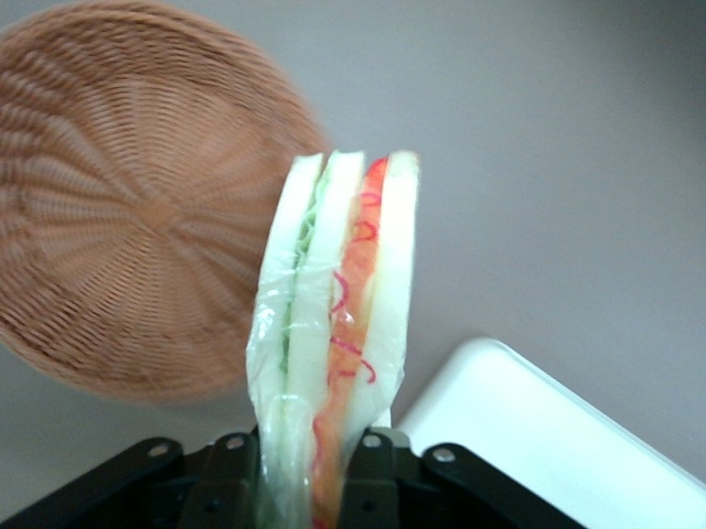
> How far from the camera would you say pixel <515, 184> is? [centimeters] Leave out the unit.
39.4
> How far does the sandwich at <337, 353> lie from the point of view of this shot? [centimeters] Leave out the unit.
12.0
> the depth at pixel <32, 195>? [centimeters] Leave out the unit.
35.1
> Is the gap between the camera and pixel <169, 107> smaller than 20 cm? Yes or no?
No
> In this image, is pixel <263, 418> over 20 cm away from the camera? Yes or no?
No
